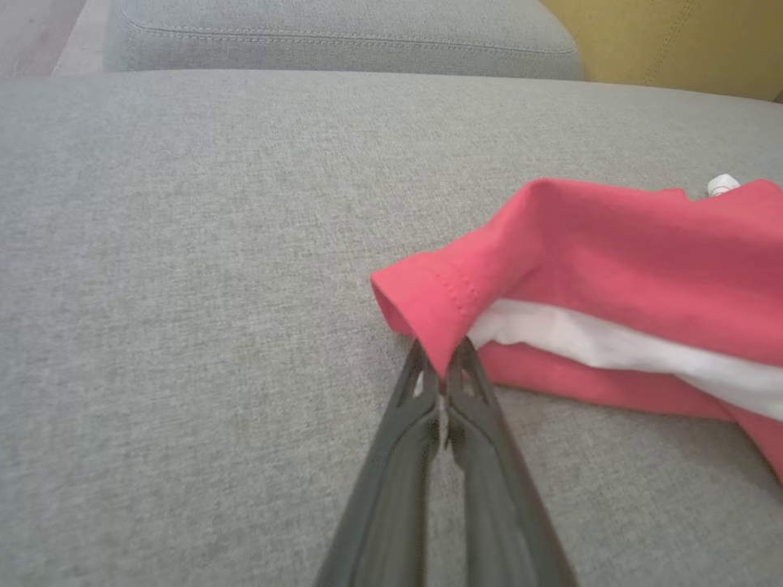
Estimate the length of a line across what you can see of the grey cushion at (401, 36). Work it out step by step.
Real size ≈ 52.5 cm
Edge pixels: (109, 31), (573, 40)
Size in the image = √((573 − 109)² + (40 − 31)²) = 464 px
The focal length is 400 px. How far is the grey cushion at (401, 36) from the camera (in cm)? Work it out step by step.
Depth = focal length × real size ÷ size in the image = 400 × 52.5 ÷ 464 = 45.3 cm
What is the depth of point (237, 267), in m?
0.14
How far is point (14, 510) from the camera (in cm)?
9.0
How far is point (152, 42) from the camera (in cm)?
34.7
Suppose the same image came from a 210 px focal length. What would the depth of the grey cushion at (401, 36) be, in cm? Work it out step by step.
Depth = focal length × real size ÷ size in the image = 210 × 52.5 ÷ 464 = 23.8 cm
